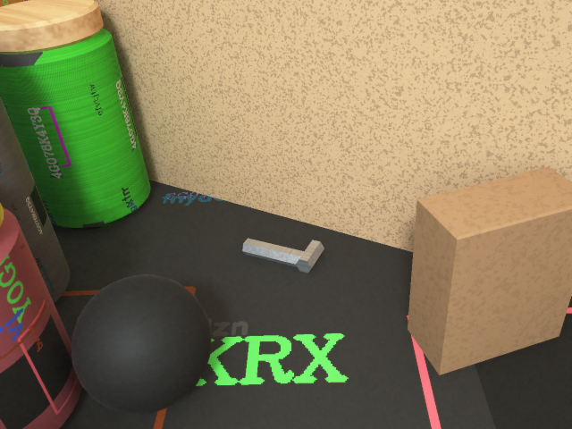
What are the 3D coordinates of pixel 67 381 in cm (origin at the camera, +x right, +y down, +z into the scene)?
(-9.1, 6.9, 22.2)

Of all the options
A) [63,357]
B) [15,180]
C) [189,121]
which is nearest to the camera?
[63,357]

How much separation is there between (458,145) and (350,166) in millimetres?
61

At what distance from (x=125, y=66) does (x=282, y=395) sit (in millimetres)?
232

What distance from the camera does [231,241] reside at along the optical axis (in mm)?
326

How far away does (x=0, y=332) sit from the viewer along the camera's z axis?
0.606ft

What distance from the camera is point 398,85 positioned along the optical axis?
25.6cm

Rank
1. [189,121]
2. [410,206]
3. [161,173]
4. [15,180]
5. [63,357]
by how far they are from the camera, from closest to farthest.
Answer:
[63,357]
[15,180]
[410,206]
[189,121]
[161,173]

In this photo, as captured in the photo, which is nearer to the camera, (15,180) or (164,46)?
(15,180)

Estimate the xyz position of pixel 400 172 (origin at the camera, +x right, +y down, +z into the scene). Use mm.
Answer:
(60, -22, 281)

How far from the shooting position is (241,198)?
356 mm

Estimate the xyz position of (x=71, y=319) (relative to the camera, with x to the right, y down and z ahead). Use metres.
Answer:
(-0.113, 0.055, 0.281)

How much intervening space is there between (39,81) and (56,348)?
0.149 m

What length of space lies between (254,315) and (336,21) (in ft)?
0.494

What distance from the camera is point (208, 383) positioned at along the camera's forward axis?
0.787 feet

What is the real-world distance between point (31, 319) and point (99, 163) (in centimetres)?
14.3

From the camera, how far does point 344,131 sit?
285mm

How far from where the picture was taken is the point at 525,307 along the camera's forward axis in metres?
0.226

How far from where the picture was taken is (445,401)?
22.3cm

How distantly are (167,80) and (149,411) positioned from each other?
203 mm

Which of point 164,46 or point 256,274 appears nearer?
point 256,274

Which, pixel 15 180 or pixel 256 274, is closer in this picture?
pixel 15 180

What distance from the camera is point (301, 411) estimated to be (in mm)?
225
